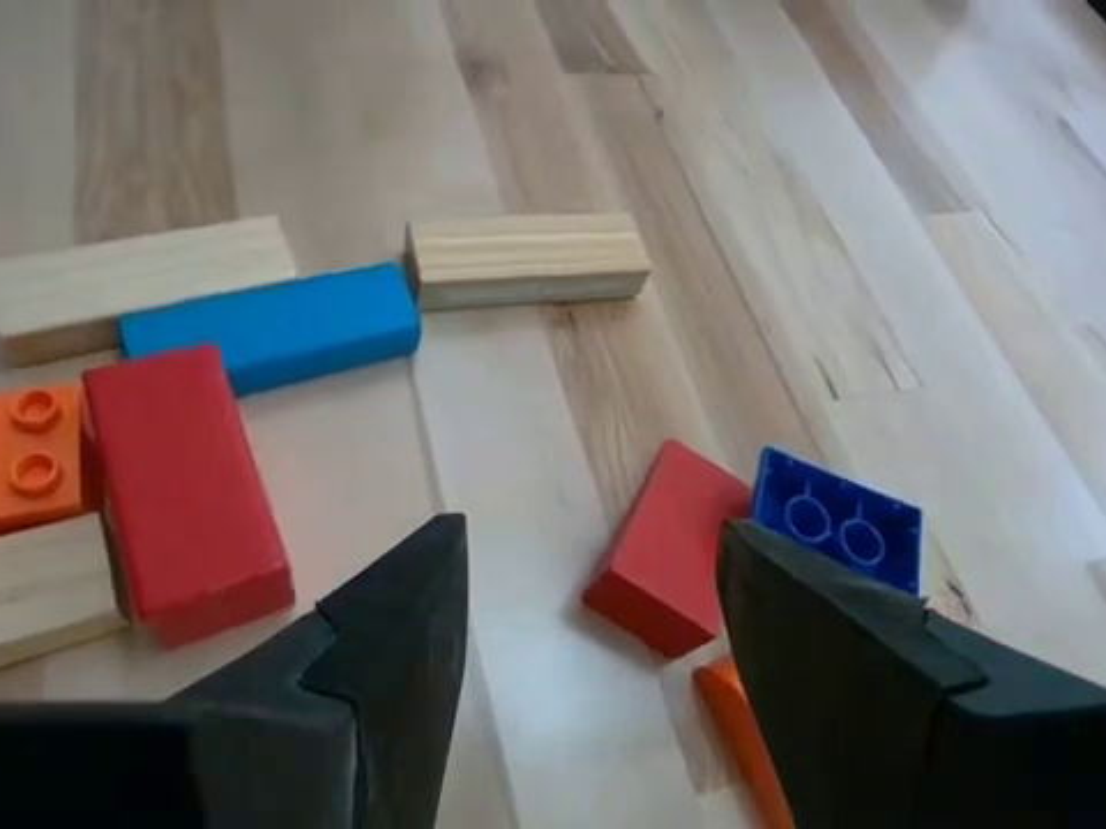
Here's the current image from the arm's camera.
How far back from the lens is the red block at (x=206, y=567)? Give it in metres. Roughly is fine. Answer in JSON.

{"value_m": 0.15}

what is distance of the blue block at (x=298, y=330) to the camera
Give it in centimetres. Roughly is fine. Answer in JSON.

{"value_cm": 20}

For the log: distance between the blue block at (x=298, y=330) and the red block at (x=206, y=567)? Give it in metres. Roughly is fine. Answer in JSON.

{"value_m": 0.07}

